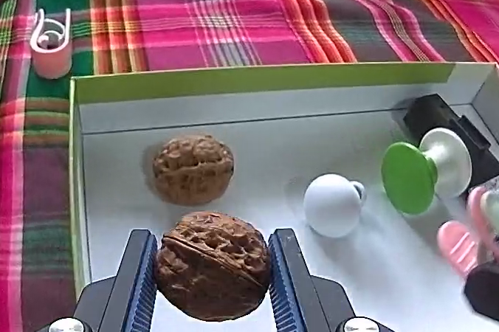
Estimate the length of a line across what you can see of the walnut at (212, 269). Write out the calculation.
Actual size ≈ 2.8 cm
Edges: (197, 318), (230, 216)
Apparent size = √((230 − 197)² + (318 − 216)²) = 107 px
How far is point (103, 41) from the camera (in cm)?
25.6
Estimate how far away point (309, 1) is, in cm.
30.5
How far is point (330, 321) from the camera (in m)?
0.082
